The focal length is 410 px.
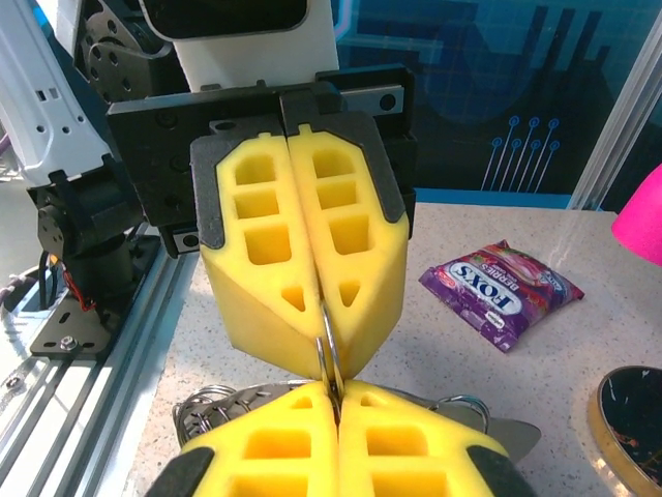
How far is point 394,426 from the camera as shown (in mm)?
71

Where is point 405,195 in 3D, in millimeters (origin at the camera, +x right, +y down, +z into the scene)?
(29, -22, 158)

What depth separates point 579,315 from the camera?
1.623 ft

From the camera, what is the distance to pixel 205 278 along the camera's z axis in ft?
1.610

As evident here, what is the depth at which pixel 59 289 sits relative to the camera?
0.457 meters

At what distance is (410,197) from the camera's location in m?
0.160

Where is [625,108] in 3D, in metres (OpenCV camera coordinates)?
(0.495, -0.244, 0.678)

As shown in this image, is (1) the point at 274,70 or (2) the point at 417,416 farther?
(1) the point at 274,70

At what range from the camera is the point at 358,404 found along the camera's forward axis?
0.260ft

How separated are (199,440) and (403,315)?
41.8 centimetres

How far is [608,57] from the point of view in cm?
64.6

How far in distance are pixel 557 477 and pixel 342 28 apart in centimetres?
60.9

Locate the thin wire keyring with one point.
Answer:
(331, 344)

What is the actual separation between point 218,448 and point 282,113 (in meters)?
0.091

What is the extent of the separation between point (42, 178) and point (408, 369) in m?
0.374

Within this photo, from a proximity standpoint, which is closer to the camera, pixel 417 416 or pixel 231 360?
pixel 417 416

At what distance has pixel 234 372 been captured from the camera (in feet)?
1.268

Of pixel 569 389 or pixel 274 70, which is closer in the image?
pixel 274 70
